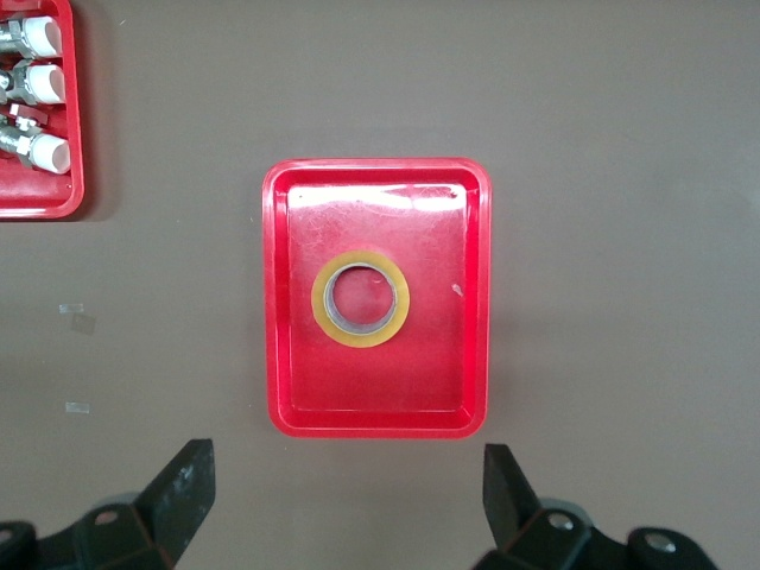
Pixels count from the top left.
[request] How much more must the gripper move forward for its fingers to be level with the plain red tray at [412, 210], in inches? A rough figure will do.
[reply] Estimated 16in.
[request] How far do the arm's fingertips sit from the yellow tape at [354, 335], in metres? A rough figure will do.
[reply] Close to 0.36m.
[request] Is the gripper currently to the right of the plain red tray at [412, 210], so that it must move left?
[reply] No.
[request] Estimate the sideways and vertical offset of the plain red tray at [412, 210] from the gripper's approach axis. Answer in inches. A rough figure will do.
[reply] Move 2in to the right and 4in up.
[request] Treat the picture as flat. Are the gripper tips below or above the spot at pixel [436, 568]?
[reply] The gripper tips appear above the spot at pixel [436, 568] in the picture.
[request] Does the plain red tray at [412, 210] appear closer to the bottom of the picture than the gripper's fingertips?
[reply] No.
